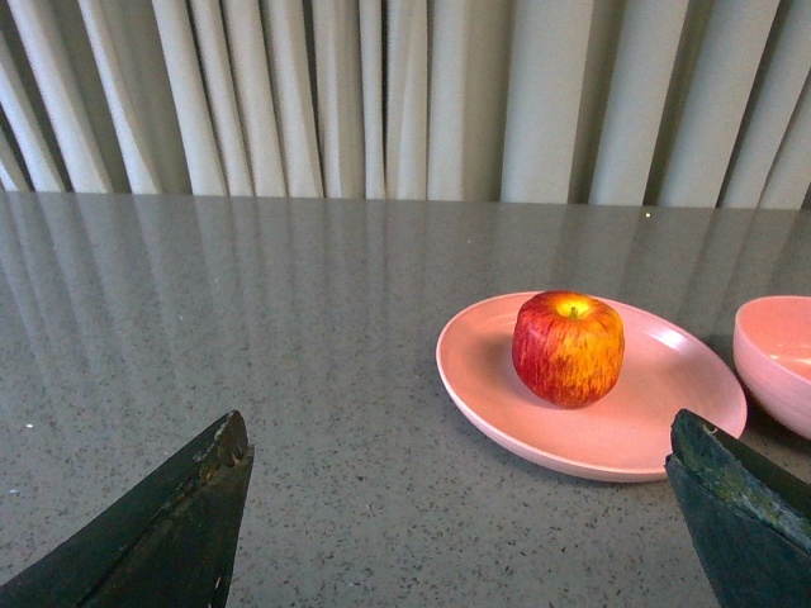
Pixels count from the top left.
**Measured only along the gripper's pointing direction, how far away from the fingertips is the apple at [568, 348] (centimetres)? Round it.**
approx. 17 centimetres

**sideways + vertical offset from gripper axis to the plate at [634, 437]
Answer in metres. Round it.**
0.13 metres right and 0.15 metres down

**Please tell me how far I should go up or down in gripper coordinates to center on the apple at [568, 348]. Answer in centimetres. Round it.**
10 centimetres down

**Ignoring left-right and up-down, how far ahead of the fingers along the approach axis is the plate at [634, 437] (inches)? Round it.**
approx. 6 inches

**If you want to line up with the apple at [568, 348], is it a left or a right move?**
right

